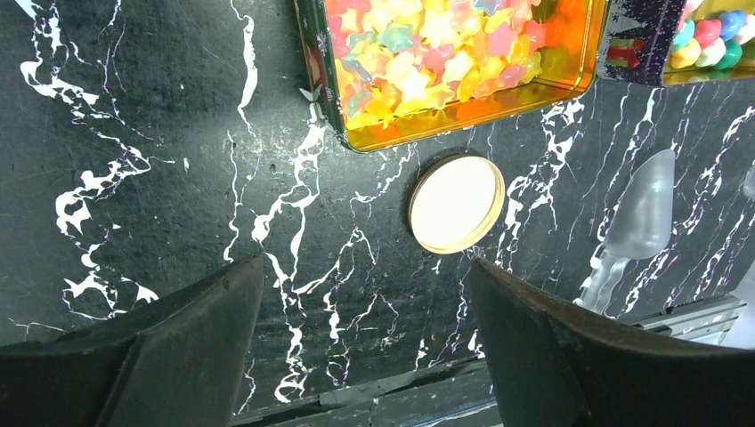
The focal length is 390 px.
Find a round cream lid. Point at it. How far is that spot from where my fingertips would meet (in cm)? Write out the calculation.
Where the fingertips would meet: at (364, 263), depth ≈ 14.9 cm
Round cream lid: at (457, 197), depth ≈ 31.2 cm
Forward = object depth - fingertip depth = 31.2 - 14.9 = 16.3 cm
Right of the fingertips ≈ 7.2 cm
Down from the fingertips ≈ -3.3 cm
Straight-line distance = √(forward² + right² + down²) = √(16.3² + 7.2² + (-3.3)²) = 18.1 cm
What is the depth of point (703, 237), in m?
0.504
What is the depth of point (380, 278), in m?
0.325
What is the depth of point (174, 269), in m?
0.254
